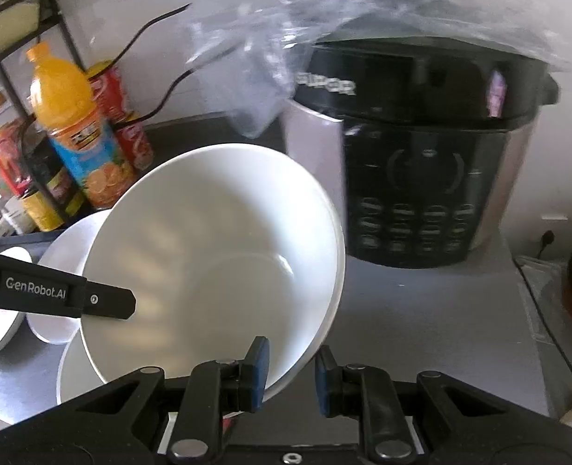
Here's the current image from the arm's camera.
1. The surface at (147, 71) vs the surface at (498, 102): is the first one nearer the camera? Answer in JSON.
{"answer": false}
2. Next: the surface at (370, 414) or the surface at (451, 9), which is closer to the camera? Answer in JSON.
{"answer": "surface at (370, 414)"}
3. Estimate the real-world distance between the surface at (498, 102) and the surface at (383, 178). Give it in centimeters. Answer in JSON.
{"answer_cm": 10.4}
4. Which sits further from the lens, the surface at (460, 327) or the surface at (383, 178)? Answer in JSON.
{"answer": "surface at (460, 327)"}
